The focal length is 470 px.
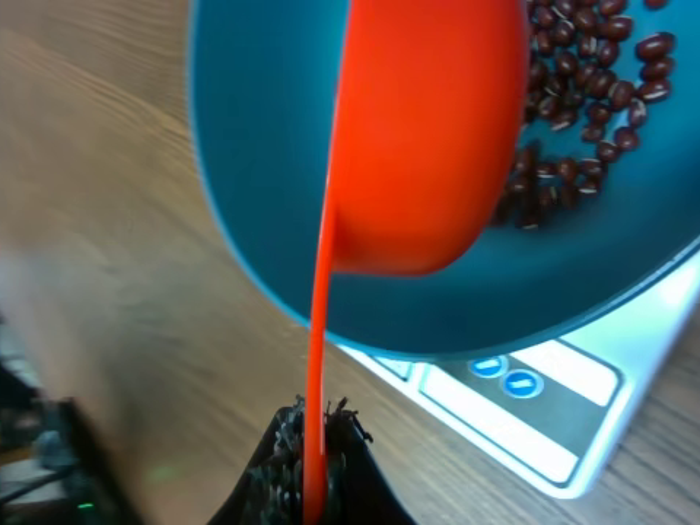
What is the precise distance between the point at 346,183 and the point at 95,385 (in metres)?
0.510

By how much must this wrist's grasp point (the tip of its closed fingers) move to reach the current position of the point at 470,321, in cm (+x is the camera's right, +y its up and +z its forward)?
(3.6, 2.0, 2.6)

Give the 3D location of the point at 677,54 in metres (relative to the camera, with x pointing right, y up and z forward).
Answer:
(0.085, 0.054, 0.127)

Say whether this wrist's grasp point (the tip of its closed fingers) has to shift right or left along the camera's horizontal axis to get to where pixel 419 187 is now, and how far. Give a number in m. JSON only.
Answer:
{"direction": "right", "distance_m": 0.018}

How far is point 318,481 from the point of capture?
65 millimetres

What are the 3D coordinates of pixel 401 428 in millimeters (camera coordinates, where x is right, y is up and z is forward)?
(26, -84, 242)

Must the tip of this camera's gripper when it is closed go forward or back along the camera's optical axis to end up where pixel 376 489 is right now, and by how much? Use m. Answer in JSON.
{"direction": "back", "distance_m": 0.032}

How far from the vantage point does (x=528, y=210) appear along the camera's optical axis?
0.152 meters

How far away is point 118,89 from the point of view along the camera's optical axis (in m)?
0.414

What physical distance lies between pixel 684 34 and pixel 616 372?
100mm

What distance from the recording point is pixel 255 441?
0.320 metres

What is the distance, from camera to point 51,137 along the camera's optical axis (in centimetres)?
52.8

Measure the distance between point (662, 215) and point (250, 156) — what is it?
12.8 centimetres

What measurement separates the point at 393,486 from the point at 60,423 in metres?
0.438

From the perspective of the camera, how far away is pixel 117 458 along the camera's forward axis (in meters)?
0.467

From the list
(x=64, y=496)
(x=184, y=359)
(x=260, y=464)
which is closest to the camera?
(x=260, y=464)

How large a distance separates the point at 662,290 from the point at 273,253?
0.121 meters

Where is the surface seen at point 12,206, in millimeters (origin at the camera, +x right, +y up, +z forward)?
(-484, 81, 646)

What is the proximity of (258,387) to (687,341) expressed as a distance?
0.236 m

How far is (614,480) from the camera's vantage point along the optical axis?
0.182m

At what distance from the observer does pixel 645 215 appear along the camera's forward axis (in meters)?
0.123

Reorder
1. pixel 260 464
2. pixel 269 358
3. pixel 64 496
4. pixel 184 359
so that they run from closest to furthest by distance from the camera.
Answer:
pixel 260 464, pixel 269 358, pixel 184 359, pixel 64 496

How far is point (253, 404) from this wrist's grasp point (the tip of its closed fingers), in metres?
0.240

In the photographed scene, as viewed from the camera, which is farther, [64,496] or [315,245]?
[64,496]

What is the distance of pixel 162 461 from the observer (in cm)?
40.6

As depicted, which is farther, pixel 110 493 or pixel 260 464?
pixel 110 493

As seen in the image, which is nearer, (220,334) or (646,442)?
(646,442)
